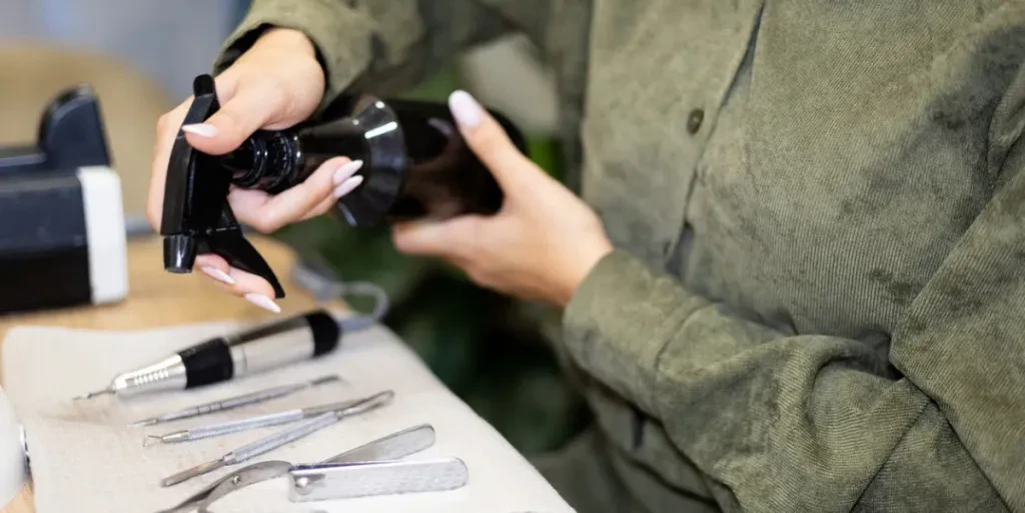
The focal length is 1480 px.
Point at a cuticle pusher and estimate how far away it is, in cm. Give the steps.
Pixel: (281, 439)
Endpoints: (162, 484), (393, 394)
Apparent span = sqrt((393 - 162)^2 + (484 - 394)^2) = 248 px
Actual span: about 11.5 cm
Depth = focal length * actual span / apparent span = 1480 * 11.5 / 248 = 68.6 cm
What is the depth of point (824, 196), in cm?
71.4
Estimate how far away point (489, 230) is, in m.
0.846
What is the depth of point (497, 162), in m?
0.813
